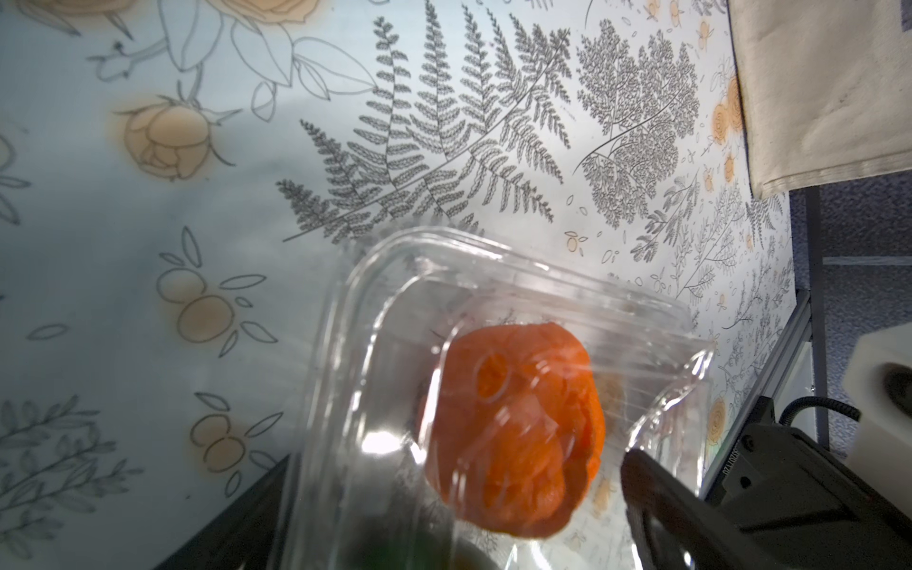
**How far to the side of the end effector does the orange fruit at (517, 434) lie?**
Looks like 16 mm to the right.

